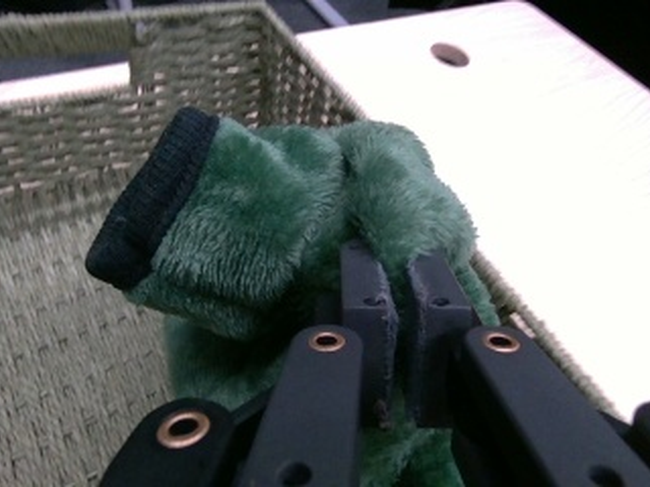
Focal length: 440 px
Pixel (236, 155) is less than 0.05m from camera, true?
no

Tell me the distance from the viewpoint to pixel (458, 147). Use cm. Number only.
42.5

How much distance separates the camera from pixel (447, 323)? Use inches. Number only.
3.0

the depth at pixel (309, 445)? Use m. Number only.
0.051

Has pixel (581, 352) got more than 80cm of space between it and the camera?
no

